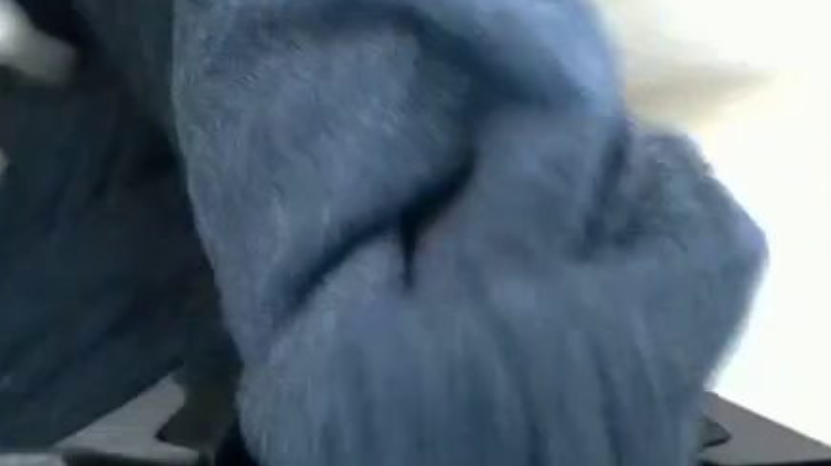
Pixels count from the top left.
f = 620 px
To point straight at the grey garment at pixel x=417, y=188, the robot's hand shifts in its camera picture up.
